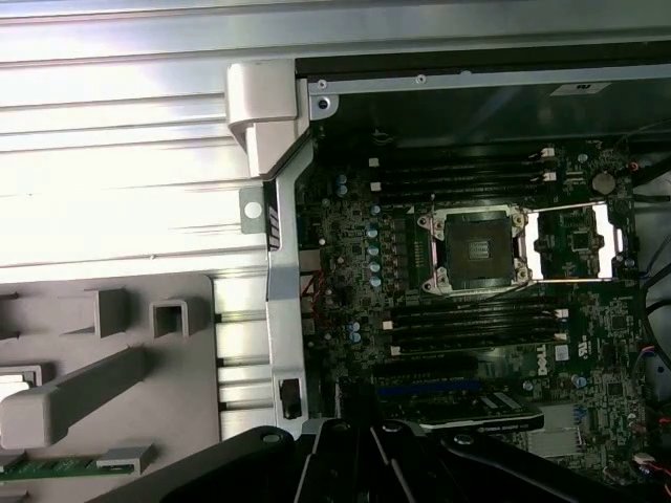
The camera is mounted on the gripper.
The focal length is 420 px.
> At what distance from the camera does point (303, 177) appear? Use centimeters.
23.0 centimeters.
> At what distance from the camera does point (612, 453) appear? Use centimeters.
36.1 centimeters.
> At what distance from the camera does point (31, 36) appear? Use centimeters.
36.9 centimeters.
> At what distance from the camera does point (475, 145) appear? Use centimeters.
35.7 centimeters.
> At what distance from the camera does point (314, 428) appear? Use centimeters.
12.0 centimeters.
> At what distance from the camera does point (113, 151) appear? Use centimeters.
37.0 centimeters.
